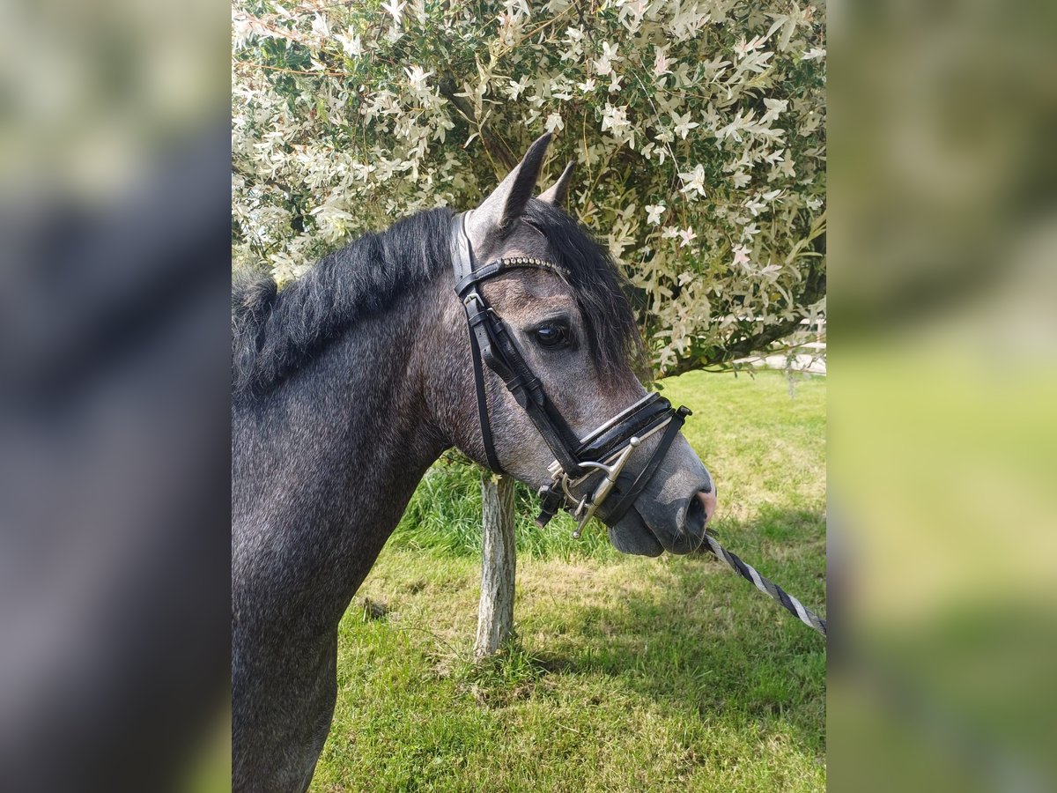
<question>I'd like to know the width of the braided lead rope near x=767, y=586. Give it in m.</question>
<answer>I'd estimate 0.020 m.</answer>
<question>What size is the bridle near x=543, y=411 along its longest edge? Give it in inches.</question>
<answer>Around 22.6 in, longest side.</answer>
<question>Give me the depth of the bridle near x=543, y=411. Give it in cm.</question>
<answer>121.5 cm from the camera.</answer>
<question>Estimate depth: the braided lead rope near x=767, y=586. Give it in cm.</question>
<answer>I'd estimate 112.3 cm.</answer>
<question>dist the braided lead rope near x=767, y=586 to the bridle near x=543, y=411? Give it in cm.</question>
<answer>About 47.0 cm, straight-line.</answer>
